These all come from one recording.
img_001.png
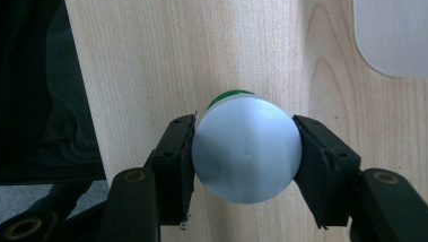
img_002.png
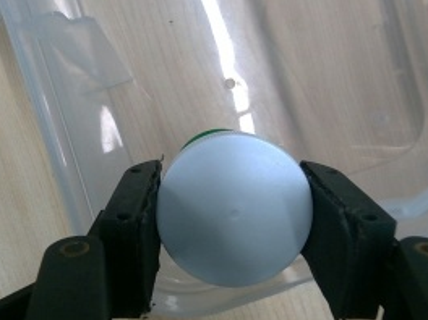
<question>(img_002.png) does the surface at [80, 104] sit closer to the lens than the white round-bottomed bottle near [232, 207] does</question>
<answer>no</answer>
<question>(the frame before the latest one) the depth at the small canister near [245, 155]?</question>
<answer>Its depth is about 8.4 centimetres.</answer>
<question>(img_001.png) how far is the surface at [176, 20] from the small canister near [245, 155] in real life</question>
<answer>My estimate is 8.8 centimetres.</answer>
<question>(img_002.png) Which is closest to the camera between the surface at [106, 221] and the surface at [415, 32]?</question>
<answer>The surface at [106, 221] is nearer.</answer>
